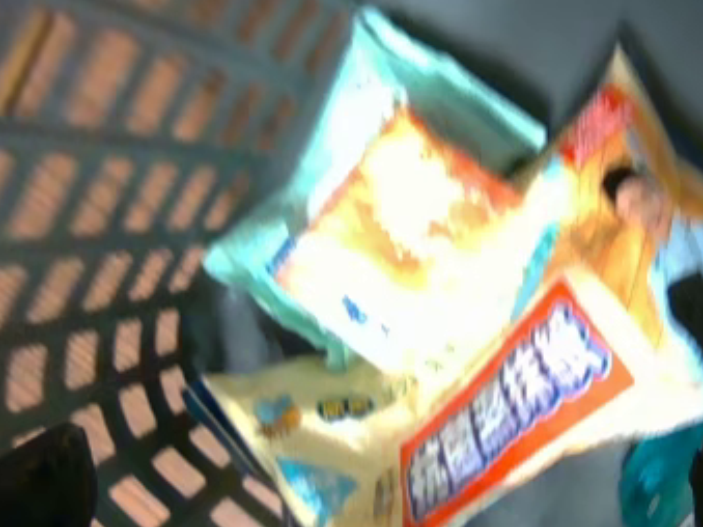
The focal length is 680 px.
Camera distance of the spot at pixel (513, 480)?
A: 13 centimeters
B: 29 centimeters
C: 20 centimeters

C

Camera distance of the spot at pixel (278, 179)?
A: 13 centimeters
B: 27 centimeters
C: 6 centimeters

B

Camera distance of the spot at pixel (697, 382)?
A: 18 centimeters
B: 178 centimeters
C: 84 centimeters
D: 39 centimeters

A

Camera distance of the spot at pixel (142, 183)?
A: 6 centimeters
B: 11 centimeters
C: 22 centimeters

C

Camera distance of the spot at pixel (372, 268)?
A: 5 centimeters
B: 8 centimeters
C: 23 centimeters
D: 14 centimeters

C

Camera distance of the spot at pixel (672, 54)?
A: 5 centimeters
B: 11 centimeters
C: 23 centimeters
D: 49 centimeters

C

